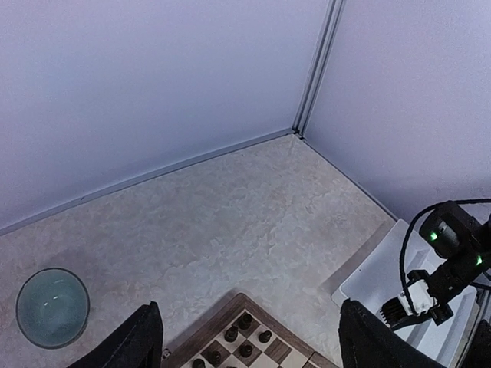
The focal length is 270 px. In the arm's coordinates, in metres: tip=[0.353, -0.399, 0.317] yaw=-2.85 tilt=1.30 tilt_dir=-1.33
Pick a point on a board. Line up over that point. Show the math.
Board: pixel (285, 352)
Where the gripper would land: below the picture
Error right in the picture ~ 0.104 m
Error up in the picture ~ 0.050 m
Picture right, in the arm's axes = (cos(yaw), sin(yaw)) = (cos(-2.85), sin(-2.85)) = (-0.958, -0.287)
Picture up, in the arm's axes = (-sin(yaw), cos(yaw)) = (0.287, -0.958)
Move = error right * picture right + error up * picture up = 0.104 * (-0.958, -0.287) + 0.050 * (0.287, -0.958) = (-0.085, -0.078) m
New position = tip + move = (0.353, -0.399) + (-0.085, -0.078) = (0.268, -0.477) m
Length of the move = sqrt((-0.085)**2 + (-0.078)**2) = 0.115 m
Lined up before moving (within 0.02 m)? 0.115 >= 0.02, so no
